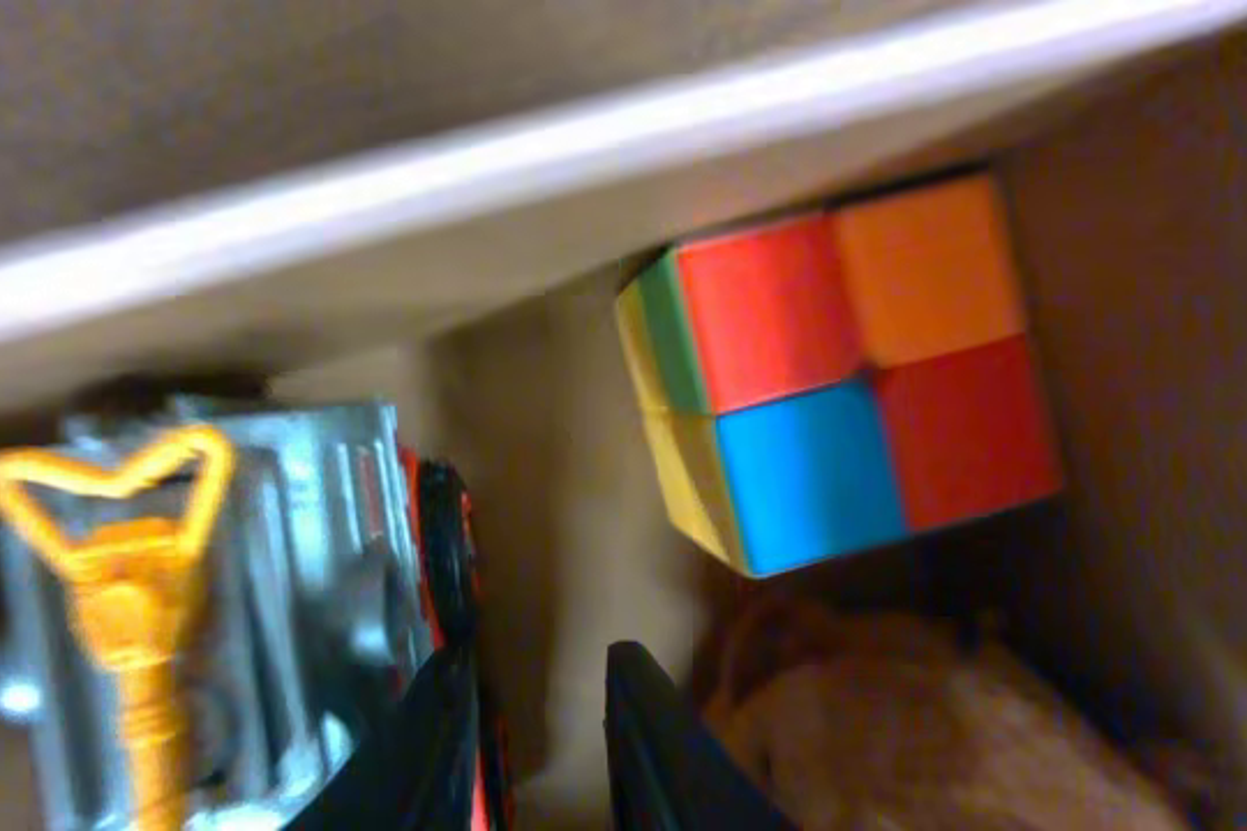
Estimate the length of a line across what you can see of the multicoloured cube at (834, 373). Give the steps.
Physical span ≈ 4.8 cm
Opposite edges: (798, 218), (875, 546)
Span in the image = sqrt((875 - 798)^2 + (546 - 218)^2) = 337 px
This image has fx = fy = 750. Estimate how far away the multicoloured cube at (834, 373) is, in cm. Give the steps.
Depth = focal length * physical span / span in the image = 750 * 4.8 / 337 = 10.7 cm
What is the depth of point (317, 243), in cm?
6.2
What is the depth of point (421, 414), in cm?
15.4
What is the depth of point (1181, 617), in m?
0.097
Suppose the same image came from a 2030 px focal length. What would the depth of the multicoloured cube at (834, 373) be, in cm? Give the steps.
Depth = focal length * physical span / span in the image = 2030 * 4.8 / 337 = 28.9 cm
